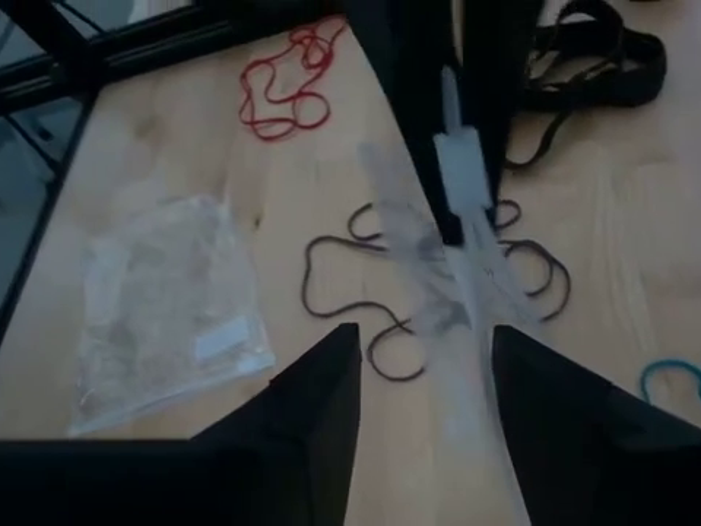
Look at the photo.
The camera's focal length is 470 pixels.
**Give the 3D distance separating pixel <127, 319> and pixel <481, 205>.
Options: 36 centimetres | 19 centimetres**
36 centimetres

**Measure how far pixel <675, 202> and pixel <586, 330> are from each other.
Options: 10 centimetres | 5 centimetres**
10 centimetres

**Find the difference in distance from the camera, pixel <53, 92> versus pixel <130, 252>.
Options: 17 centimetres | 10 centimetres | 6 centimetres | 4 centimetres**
17 centimetres

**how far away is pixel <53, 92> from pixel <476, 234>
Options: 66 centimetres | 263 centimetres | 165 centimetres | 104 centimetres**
66 centimetres

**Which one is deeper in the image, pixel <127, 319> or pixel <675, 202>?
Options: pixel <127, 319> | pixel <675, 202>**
pixel <127, 319>

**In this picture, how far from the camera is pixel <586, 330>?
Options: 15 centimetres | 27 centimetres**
27 centimetres

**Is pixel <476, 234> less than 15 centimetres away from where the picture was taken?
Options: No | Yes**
Yes

